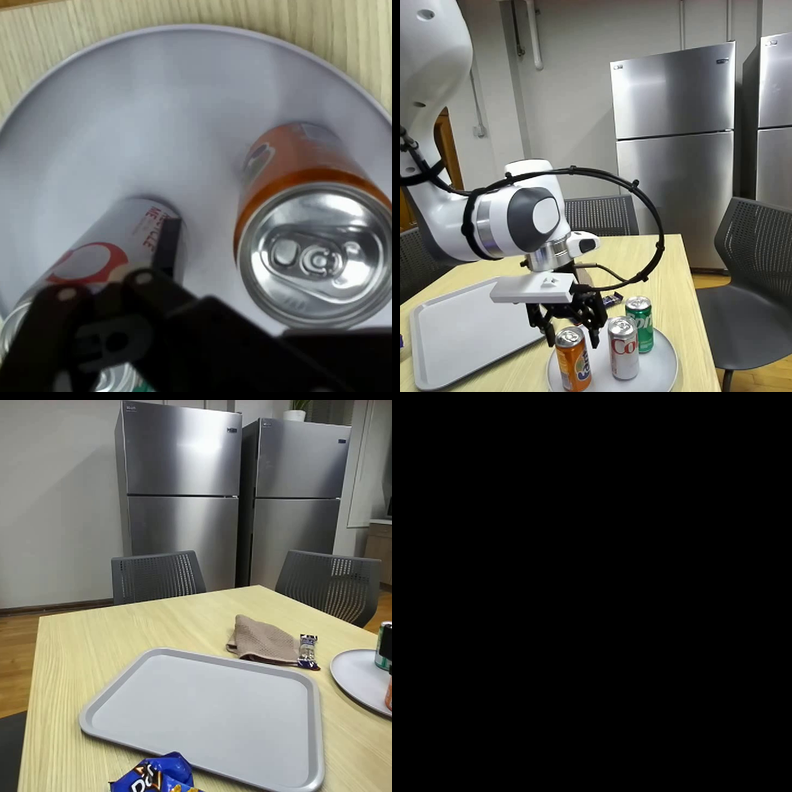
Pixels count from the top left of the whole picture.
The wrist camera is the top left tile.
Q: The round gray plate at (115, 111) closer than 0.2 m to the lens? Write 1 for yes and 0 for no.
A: 0
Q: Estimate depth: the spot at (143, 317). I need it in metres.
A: 0.107
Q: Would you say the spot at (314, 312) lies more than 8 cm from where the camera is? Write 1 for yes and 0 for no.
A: 1
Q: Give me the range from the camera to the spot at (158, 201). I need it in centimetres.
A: 25.4
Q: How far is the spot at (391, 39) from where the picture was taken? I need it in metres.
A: 0.209
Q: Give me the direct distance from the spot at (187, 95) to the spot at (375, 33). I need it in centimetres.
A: 9.9
